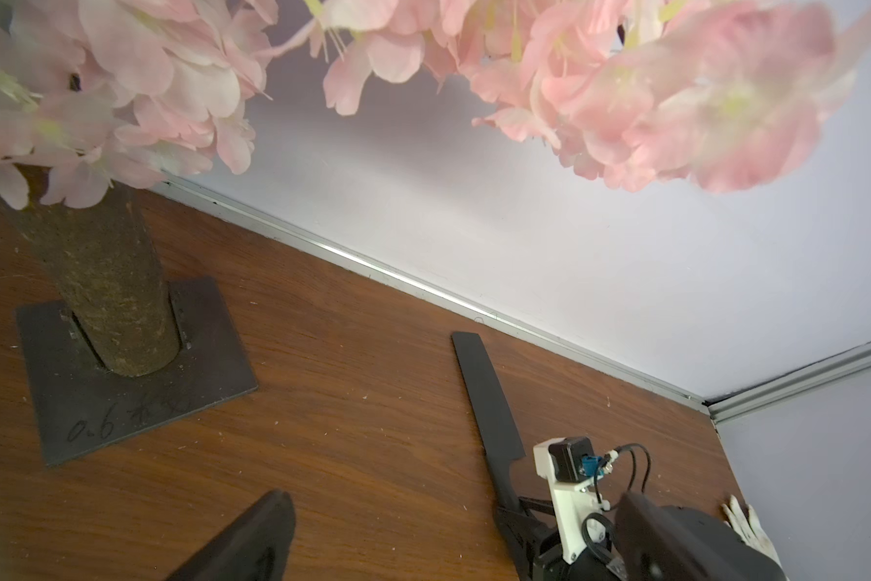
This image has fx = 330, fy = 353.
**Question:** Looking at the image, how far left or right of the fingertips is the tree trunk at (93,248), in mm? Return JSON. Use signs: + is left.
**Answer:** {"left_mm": 199}

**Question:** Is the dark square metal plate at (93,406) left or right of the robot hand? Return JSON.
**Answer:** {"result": "left"}

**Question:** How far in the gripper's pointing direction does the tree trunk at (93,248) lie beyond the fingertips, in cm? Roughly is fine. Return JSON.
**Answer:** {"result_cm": 11}

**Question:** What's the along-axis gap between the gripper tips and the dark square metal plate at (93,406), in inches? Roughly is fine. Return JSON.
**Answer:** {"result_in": 6}

